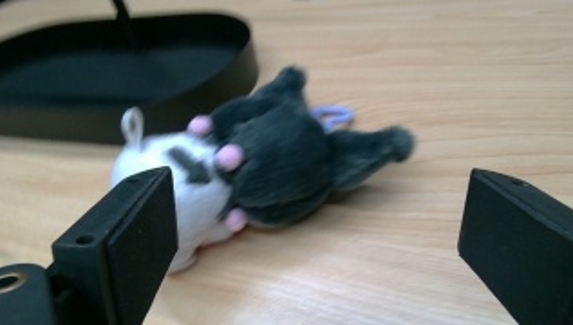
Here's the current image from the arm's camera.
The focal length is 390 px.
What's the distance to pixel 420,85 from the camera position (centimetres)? 26.2
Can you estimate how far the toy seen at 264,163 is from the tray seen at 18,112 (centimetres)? 21.3
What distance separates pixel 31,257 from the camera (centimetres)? 20.1
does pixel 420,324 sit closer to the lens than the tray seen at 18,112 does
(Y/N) Y
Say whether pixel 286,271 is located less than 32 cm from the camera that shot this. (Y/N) Y
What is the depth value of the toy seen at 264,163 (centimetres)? 16.4
